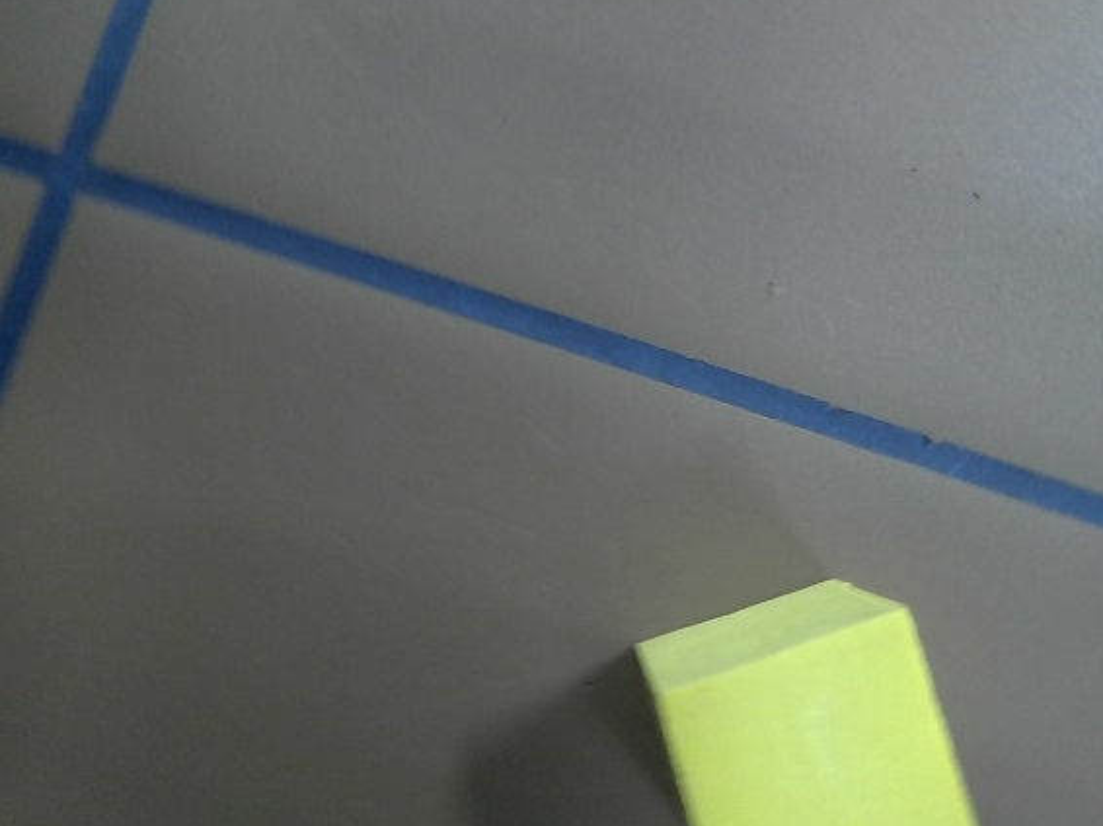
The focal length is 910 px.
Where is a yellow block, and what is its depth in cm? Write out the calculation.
Location: (799, 706)
Edges: (681, 791), (939, 710)
Span in the image = √((939 - 681)² + (791 - 710)²) = 270 px
True span ≈ 6.3 cm
Distance from the camera = focal length · true span / span in the image = 910 · 6.3 / 270 = 21.2 cm
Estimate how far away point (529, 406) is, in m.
0.267
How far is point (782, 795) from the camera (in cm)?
20.6
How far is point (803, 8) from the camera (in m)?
0.280
